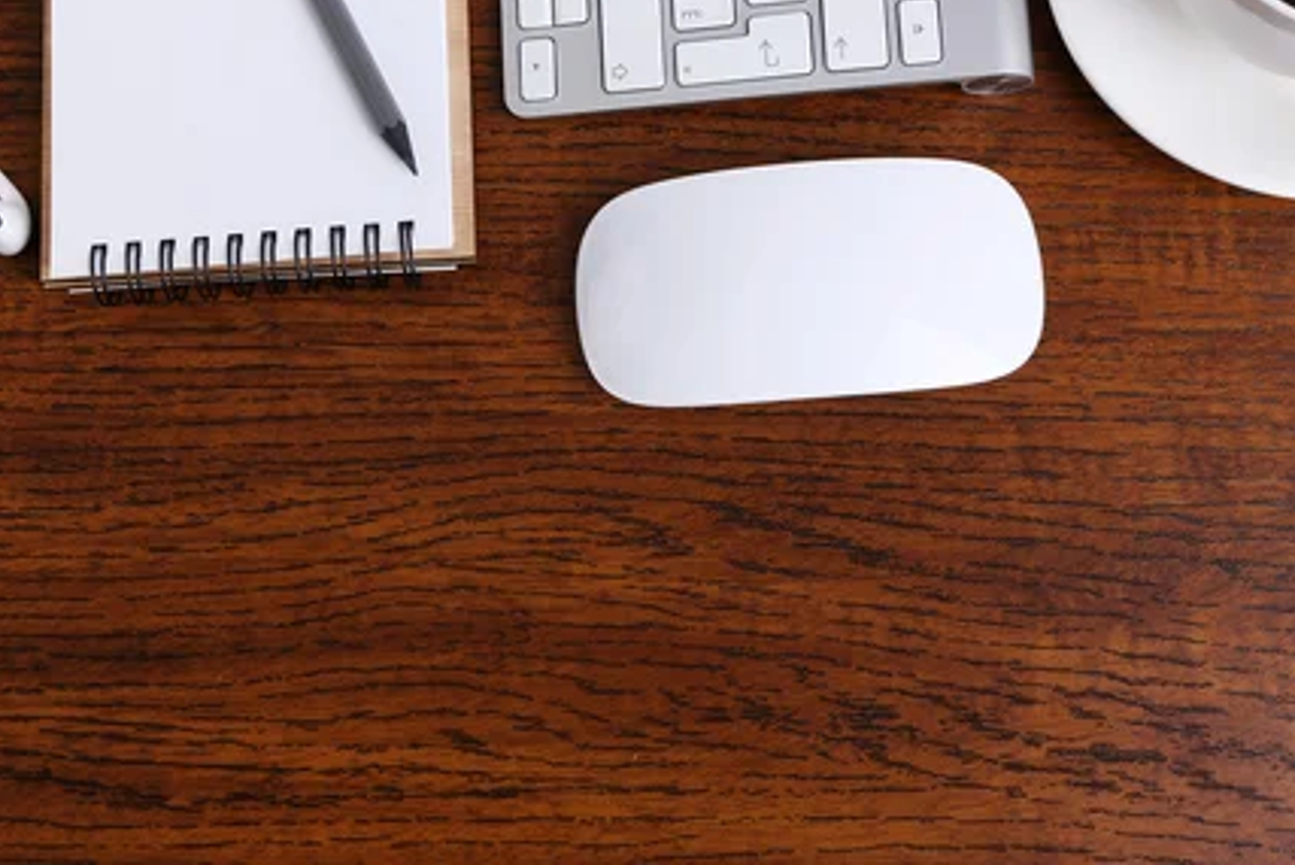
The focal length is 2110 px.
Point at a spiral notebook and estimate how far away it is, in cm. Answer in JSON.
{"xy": [232, 13], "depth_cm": 55.3}
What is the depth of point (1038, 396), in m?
0.53
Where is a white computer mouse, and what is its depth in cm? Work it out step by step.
Pixel: (808, 283)
Edges: (583, 301), (1038, 265)
Span in the image = √((1038 - 583)² + (301 - 265)²) = 456 px
True span ≈ 11.0 cm
Depth = focal length · true span / span in the image = 2110 · 11.0 / 456 = 50.9 cm
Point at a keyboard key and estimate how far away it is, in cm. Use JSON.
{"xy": [632, 16], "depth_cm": 54.3}
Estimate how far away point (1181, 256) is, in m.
0.54
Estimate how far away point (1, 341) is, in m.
0.55
